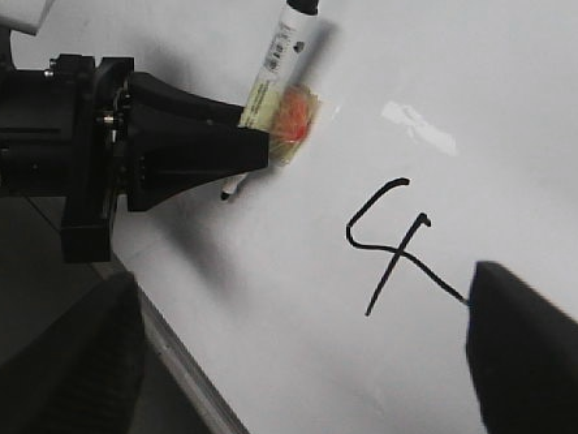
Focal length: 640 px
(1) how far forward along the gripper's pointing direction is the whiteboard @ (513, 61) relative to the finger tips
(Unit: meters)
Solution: Roughly 0.152 m
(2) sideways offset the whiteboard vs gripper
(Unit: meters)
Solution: 0.085 m right
